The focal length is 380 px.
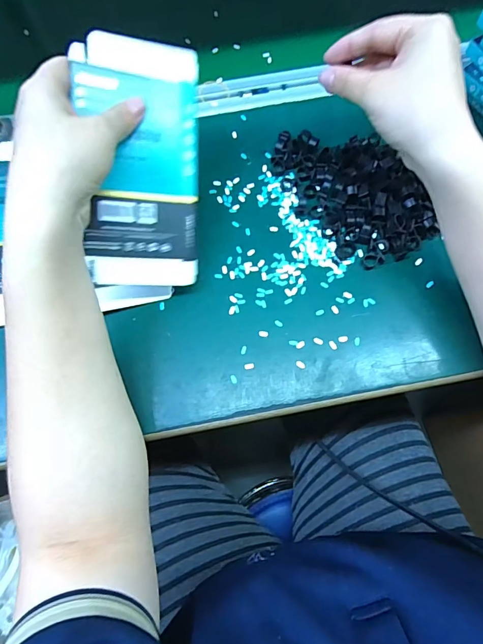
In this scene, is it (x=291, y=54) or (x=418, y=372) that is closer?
(x=418, y=372)

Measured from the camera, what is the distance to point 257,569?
0.267 m

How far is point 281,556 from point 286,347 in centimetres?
15.6

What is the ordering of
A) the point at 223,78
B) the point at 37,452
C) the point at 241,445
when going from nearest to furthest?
the point at 37,452 < the point at 223,78 < the point at 241,445

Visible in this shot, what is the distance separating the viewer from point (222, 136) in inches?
14.92

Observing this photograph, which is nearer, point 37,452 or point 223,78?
point 37,452

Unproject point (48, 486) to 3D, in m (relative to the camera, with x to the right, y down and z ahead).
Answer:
(-0.117, 0.100, 0.232)

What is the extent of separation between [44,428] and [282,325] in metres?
0.189

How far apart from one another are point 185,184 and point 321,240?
127mm

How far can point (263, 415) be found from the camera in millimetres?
305

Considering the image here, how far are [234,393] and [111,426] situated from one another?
98mm

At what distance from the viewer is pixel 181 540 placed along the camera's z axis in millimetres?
444

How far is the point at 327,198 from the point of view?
348mm

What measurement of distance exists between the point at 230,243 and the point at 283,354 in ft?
0.367

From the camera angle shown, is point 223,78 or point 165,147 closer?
point 165,147

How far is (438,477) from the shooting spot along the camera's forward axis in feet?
1.559

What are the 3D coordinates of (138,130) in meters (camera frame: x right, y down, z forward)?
(-0.078, -0.144, 0.287)

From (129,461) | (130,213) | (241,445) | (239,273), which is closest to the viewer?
(129,461)

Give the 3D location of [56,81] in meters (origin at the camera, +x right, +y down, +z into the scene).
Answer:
(-0.120, -0.155, 0.247)

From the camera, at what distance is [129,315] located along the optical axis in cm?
32.6

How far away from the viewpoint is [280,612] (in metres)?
0.234

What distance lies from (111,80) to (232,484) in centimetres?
100.2

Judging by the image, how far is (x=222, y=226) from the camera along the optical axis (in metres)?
0.350
